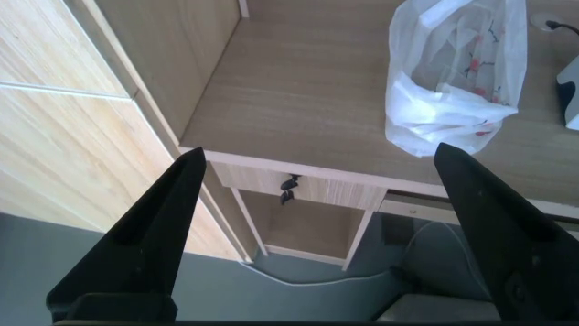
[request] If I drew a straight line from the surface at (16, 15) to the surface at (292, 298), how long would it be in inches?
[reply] 38.0 in
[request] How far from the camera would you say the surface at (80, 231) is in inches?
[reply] 44.3 in
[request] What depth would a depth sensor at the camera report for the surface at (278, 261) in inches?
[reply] 42.1 in
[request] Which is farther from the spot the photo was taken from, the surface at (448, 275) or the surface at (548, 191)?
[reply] The surface at (448, 275)
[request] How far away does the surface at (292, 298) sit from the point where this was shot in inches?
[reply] 39.5 in
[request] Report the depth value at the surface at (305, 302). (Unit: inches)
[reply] 39.2 in
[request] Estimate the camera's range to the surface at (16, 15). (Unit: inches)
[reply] 11.4 in
